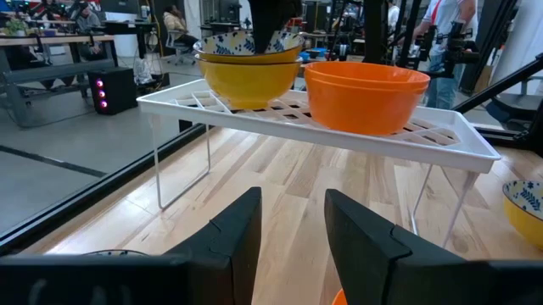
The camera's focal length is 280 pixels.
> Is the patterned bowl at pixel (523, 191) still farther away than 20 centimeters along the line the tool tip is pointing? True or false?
True.
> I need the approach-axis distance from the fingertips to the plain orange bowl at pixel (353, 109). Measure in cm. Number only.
14.6
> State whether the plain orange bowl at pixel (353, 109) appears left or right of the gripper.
right
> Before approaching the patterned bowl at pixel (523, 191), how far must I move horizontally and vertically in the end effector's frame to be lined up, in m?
right 0.340 and down 0.124
